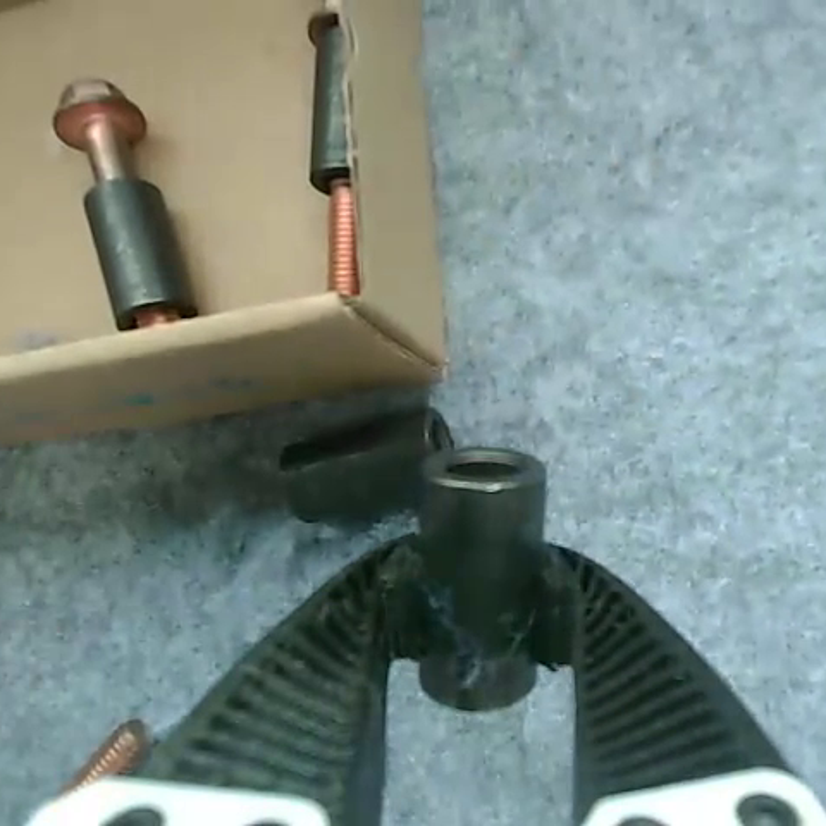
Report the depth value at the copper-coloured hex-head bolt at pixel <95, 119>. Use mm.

Roughly 188 mm.

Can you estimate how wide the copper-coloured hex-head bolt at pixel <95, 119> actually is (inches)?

0.9 in

